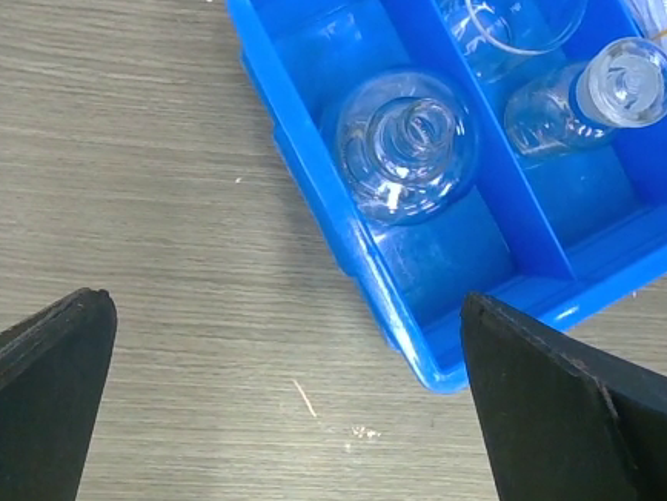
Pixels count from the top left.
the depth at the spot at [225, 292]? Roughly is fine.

approx. 33 centimeters

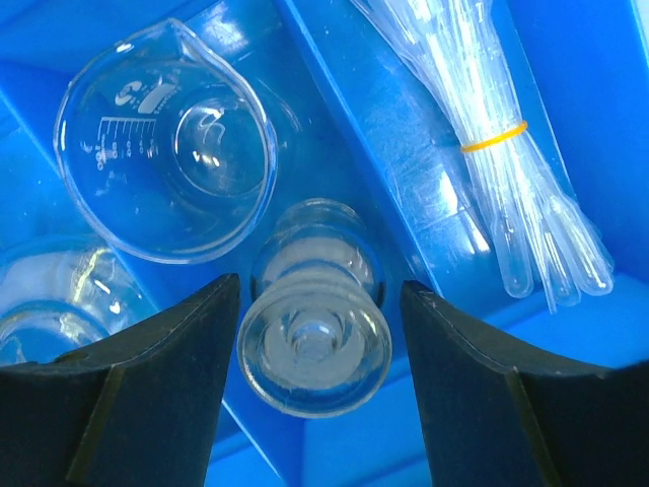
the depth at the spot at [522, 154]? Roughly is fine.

approx. 15 centimeters

